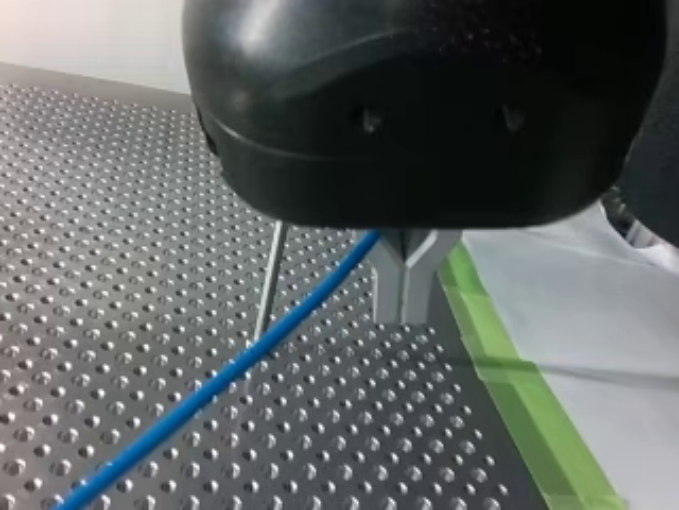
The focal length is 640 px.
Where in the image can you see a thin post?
[268, 279]

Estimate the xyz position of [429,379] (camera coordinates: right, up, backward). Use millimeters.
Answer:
(60, -83, -425)

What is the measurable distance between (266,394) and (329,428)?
1.70 inches

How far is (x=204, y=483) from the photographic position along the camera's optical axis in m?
0.317

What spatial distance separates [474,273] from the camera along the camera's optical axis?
56.7 centimetres

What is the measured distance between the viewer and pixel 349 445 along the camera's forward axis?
14.13 inches

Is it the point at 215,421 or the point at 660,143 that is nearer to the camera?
the point at 215,421

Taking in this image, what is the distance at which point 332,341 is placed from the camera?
0.440 metres

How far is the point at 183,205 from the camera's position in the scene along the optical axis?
552 mm

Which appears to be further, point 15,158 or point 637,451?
point 15,158

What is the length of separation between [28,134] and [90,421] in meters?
0.357

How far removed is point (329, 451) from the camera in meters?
0.352

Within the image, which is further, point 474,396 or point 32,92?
point 32,92

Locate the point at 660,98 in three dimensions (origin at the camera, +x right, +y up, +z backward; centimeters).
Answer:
(40.6, 19.7, -81.7)

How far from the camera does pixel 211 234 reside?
20.47 inches

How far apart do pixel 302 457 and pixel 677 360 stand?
355 millimetres

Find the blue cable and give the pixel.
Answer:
(217, 383)

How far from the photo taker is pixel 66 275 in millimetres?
437

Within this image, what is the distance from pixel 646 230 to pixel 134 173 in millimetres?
609
